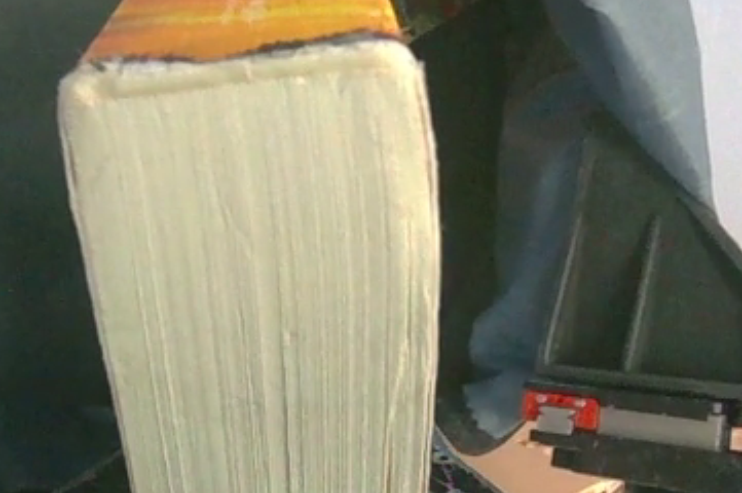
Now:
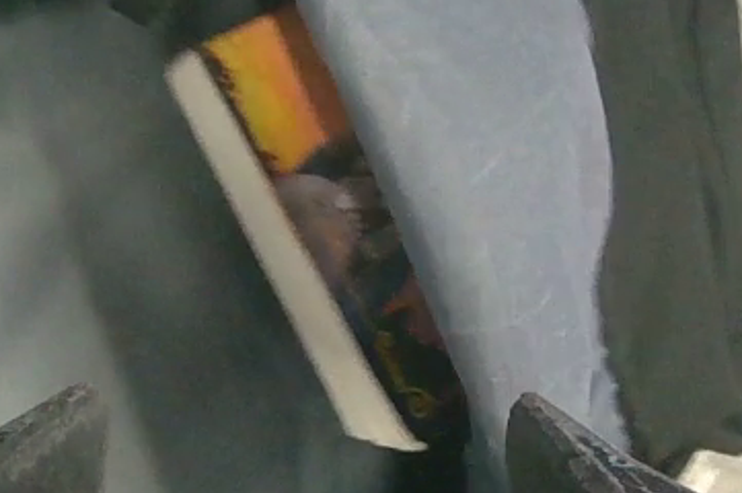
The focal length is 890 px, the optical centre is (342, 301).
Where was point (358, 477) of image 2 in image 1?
hidden
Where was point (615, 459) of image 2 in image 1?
on the gripper
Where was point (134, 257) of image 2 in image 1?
out of view
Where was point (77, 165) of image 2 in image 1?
out of view
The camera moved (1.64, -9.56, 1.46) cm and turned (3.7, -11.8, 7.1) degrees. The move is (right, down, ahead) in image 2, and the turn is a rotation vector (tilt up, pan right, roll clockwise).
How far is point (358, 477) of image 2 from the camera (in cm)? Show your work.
Same point in image 1: hidden, so can't triangulate
Depth ≈ 35.8 cm
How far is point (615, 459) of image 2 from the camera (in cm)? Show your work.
Same point in image 1: it moves with the camera, so can't triangulate
Depth ≈ 10.8 cm
